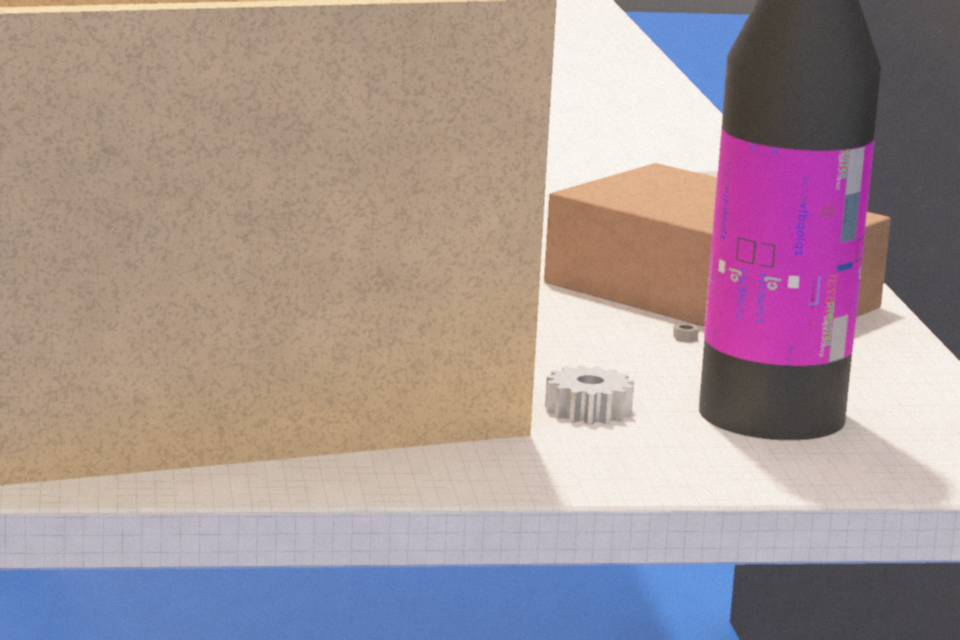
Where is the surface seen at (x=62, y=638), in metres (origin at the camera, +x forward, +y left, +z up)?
(2.694, 0.435, -0.332)

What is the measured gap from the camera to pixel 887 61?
2266 millimetres

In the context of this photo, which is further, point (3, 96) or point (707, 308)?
point (707, 308)

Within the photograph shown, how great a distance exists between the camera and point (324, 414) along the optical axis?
4.071 ft

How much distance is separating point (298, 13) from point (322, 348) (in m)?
0.163

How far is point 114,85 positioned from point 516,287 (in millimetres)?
228

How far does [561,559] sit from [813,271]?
19.7 centimetres

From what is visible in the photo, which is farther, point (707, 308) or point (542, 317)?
point (542, 317)

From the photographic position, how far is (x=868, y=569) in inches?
91.07

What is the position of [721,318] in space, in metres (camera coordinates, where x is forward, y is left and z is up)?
(1.299, -0.121, 0.001)

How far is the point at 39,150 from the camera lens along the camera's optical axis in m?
1.148

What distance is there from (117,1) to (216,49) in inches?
15.57

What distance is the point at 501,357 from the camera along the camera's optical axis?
49.91 inches

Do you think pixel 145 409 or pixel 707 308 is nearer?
pixel 145 409

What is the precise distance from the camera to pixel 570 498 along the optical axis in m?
1.210

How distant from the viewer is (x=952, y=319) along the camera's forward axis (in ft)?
6.856

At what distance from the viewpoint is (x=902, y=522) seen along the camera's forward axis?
122.5 cm

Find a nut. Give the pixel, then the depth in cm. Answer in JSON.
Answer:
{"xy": [685, 332], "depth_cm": 144.1}
